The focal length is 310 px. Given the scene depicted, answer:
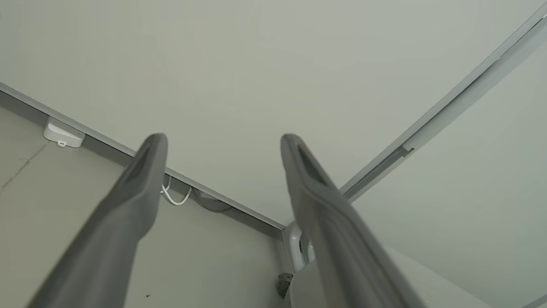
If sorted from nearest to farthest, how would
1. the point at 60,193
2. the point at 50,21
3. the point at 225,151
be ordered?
the point at 50,21 < the point at 60,193 < the point at 225,151

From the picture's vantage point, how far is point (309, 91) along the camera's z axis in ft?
2.43

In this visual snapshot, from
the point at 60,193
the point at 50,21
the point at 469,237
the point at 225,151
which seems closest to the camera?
the point at 50,21

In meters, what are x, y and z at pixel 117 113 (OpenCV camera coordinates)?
(-0.379, -0.097, 0.699)

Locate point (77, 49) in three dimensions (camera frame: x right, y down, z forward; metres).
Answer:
(-0.428, -0.226, 0.598)

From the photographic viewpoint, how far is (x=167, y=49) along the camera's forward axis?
24.77 inches

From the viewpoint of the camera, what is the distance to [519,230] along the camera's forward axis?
112.8cm

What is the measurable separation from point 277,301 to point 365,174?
0.43m

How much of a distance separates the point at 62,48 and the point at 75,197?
1.095 ft

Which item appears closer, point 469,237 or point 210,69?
point 210,69

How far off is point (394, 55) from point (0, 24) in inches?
34.28

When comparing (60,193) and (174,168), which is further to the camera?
(174,168)

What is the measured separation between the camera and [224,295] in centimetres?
76.4

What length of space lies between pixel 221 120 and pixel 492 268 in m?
1.17

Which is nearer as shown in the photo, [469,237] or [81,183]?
[81,183]

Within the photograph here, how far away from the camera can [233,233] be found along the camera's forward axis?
0.94m

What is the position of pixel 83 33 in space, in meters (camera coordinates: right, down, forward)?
(-0.402, -0.255, 0.581)

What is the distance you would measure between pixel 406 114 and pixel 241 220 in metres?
0.58

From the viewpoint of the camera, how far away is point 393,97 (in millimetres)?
784

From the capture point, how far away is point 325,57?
696 millimetres

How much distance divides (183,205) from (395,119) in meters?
0.62

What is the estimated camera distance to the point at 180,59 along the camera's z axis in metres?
0.65

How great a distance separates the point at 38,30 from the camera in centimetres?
56.3
